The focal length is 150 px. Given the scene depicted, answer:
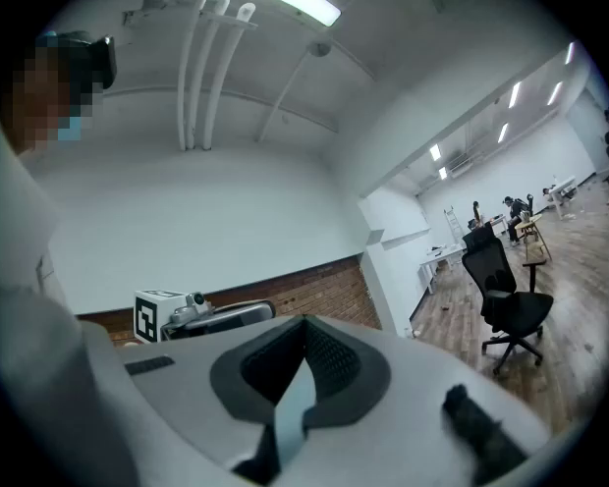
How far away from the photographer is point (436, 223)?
5.182m

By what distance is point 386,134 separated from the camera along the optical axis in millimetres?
1442

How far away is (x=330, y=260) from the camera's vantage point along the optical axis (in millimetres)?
1512

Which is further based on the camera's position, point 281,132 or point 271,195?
point 281,132

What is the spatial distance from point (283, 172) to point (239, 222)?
0.898 m

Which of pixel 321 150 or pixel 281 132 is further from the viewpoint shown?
pixel 321 150

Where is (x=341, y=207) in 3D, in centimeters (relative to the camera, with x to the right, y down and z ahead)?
(51.0, -49.7, 199.9)

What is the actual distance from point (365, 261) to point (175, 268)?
198.1cm

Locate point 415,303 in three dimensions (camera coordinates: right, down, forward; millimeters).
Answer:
(2204, 1204, 2449)

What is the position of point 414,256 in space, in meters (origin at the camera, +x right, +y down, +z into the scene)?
(2.737, 0.329, 3.227)

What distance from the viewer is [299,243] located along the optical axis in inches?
54.77

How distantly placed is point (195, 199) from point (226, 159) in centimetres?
59.8

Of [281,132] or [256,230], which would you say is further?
[281,132]

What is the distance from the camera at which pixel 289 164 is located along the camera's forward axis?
70.80 inches

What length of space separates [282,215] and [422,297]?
354.1 centimetres

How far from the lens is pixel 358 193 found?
194.9cm

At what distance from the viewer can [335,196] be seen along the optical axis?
202.4 cm

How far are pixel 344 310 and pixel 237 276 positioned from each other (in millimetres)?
1187

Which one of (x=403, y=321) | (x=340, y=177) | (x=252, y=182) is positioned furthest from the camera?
(x=340, y=177)

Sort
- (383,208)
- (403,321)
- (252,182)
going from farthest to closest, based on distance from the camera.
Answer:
(383,208) > (403,321) > (252,182)

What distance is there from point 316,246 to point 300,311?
643mm

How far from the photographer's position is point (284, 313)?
1.201 meters

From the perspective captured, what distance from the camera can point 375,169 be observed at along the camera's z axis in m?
1.672
